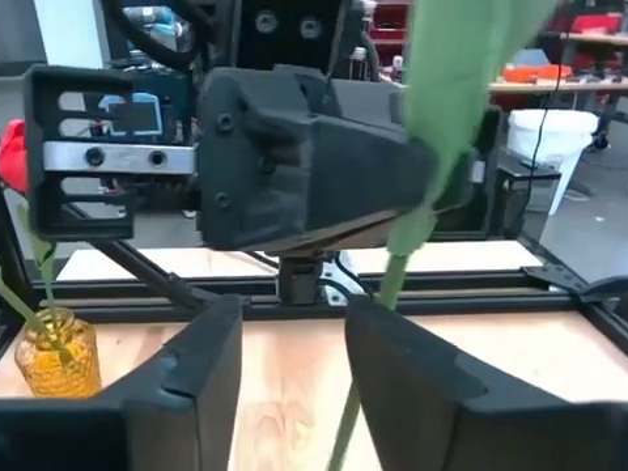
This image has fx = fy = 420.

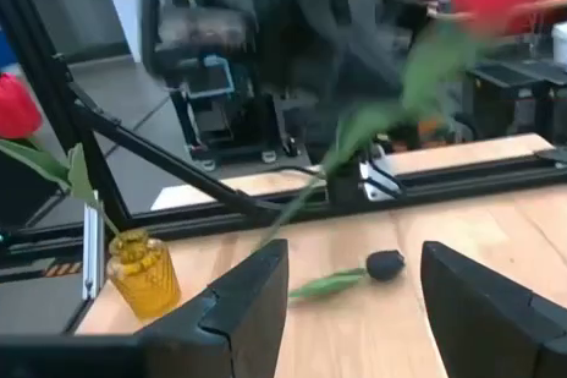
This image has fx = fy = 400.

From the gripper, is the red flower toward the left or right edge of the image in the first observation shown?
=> Left
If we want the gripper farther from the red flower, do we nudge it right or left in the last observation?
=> Right
